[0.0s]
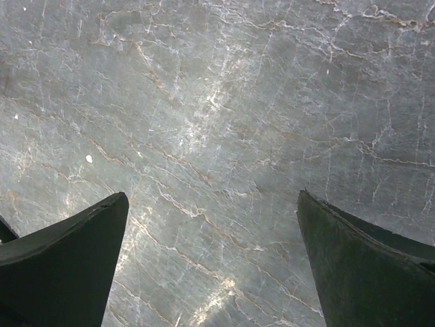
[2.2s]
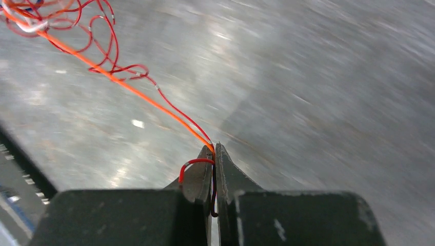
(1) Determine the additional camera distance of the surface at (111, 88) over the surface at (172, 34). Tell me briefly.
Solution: I'd say 0.032 m.
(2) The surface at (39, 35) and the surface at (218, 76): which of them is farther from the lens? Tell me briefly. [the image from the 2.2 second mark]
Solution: The surface at (39, 35), by depth.
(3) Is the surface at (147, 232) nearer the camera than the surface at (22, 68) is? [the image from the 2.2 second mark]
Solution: Yes.
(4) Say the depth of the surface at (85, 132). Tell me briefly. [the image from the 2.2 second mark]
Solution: The camera is 0.218 m from the surface at (85, 132).
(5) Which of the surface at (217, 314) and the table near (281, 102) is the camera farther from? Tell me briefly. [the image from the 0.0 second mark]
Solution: The surface at (217, 314) is more distant.
